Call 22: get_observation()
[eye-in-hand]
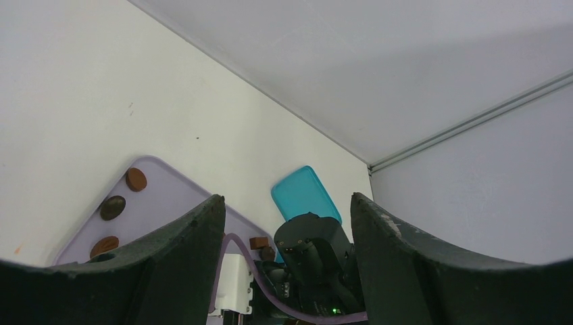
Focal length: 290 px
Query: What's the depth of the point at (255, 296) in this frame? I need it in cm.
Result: 34.8
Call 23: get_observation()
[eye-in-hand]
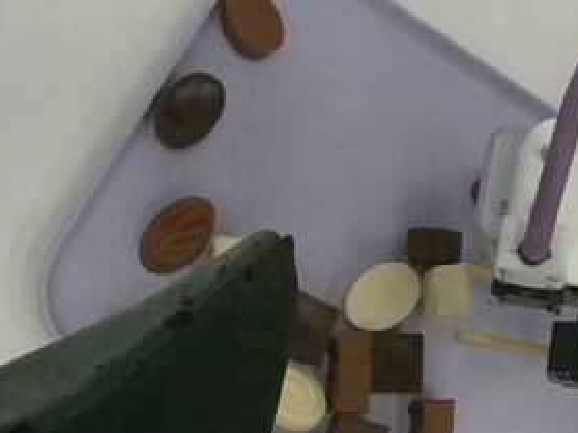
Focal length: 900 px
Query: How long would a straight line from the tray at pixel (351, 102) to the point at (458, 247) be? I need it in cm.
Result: 8.9
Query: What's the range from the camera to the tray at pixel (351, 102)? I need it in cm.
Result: 44.7
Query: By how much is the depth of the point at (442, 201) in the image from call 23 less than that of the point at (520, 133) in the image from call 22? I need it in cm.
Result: 36.4
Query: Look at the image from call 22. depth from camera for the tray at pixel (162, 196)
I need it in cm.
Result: 45.8
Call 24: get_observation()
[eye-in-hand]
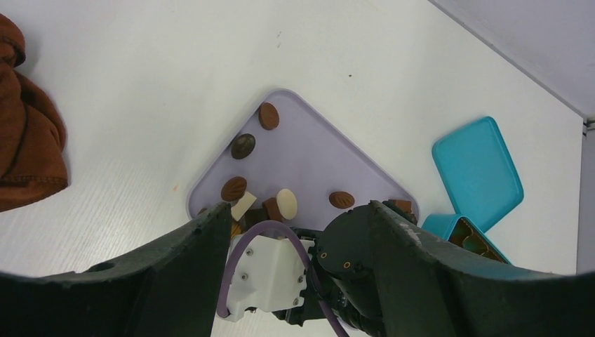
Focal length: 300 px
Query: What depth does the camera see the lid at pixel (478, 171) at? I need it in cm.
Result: 56.7
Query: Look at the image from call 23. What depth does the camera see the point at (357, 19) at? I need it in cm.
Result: 45.9
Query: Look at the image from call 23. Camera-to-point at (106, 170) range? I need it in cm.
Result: 39.8
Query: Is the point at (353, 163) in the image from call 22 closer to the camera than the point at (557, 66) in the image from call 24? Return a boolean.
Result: False
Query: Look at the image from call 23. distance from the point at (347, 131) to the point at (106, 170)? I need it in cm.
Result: 11.1
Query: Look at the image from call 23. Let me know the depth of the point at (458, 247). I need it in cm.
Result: 43.0
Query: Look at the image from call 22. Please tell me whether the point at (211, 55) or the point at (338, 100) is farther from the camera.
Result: point at (338, 100)
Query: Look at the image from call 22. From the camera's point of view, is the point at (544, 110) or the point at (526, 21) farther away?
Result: point at (544, 110)
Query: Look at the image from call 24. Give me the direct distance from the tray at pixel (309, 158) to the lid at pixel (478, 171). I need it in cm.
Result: 35.0
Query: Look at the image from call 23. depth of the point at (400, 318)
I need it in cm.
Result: 41.3
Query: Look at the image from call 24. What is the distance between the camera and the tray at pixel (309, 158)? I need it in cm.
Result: 43.1
